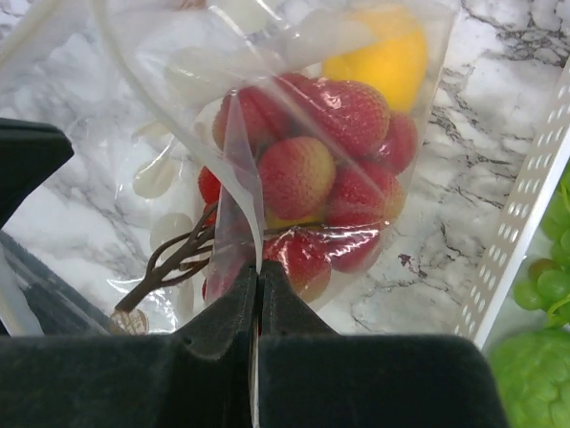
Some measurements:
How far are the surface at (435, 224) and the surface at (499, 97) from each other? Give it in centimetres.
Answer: 9.6
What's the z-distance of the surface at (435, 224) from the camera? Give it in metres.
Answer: 0.274
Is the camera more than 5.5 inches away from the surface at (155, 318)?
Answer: yes
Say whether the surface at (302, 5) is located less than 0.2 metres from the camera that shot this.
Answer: no
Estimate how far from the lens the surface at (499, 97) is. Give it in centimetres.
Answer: 25.5
